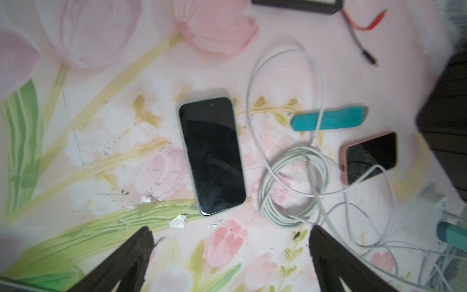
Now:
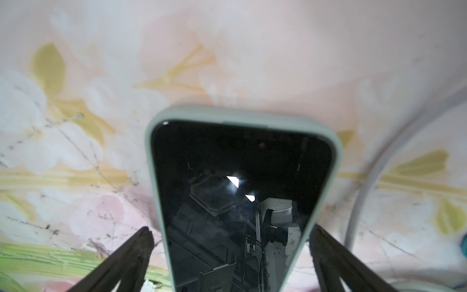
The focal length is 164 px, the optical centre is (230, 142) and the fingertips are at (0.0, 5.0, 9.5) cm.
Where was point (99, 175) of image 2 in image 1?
[153, 143]
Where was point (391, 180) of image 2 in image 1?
[255, 110]
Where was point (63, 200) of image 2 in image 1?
[134, 166]
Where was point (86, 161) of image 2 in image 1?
[149, 138]
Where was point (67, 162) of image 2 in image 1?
[140, 141]
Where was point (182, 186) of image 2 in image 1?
[190, 132]
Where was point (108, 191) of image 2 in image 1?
[157, 151]
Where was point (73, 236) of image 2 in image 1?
[136, 193]
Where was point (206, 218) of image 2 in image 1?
[200, 146]
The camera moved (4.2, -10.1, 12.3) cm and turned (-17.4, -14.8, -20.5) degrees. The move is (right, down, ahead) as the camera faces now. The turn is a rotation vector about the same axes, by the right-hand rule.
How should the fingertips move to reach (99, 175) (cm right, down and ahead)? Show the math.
In image 1: (153, 143)
Lens distortion: small
Corrected for the turn = (153, 143) rotated by (17.4, 14.8, 20.5) degrees = (209, 75)
Shift in x = 209 - 99 = 110 px
Pixels from centre = 209 - 230 = -21 px
Depth = (focal length · move right - pixels from centre · move ahead) / shift = (164 · 4.2 - (-21) · 12.3) / 110 = (688.8 - (-258.3)) / 110 = 947.1 / 110 = 8.6 cm
Right of the camera = (x - centre x) · depth / focal length = (99 - 230) · 8.6 / 164 = -6.9 cm
Down from the camera = (y - centre y) · depth / focal length = (175 - 142) · 8.6 / 164 = 1.7 cm
Offset = (right, down, depth) - fingertips = (-6.9, 1.7, 8.6) - (0.0, 5.0, 9.5) = (-6.9, -3.3, -0.9) cm
Would closing now pinch that exact spot? no
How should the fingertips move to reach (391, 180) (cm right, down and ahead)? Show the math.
In image 1: (255, 110)
Lens distortion: small
Corrected for the turn = (255, 110) rotated by (17.4, 14.8, 20.5) degrees = (328, 71)
Shift in y = 71 - 180 = -109 px
Pixels from centre = 71 - 142 = -71 px
Depth = (focal length · move down - pixels from centre · move ahead) / shift = (164 · (-10.1) - (-71) · 12.3) / (-109) = (-1656.4 - (-873.3)) / (-109) = -783.1 / (-109) = 7.2 cm
Right of the camera = (x - centre x) · depth / focal length = (391 - 230) · 7.2 / 164 = 7.1 cm
Down from the camera = (y - centre y) · depth / focal length = (180 - 142) · 7.2 / 164 = 1.7 cm
Offset = (right, down, depth) - fingertips = (7.1, 1.7, 7.2) - (0.0, 5.0, 9.5) = (7.1, -3.3, -2.3) cm
Would closing now pinch that exact spot? no
